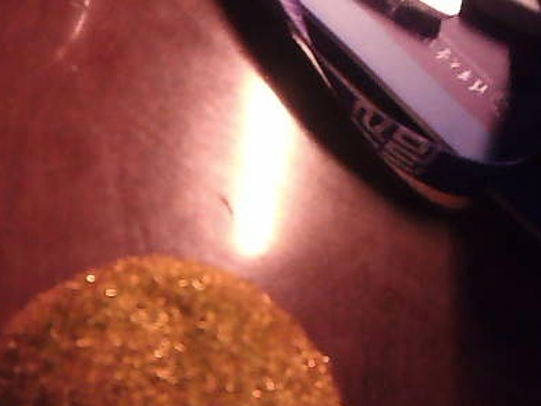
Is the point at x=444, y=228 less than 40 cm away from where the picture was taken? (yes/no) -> Yes.
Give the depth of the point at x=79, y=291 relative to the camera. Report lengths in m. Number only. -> 0.089
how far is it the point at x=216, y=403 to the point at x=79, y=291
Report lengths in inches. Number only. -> 1.0
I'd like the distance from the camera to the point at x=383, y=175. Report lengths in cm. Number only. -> 18.3
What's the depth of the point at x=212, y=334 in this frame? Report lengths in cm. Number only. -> 8.8
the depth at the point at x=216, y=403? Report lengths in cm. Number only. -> 8.2
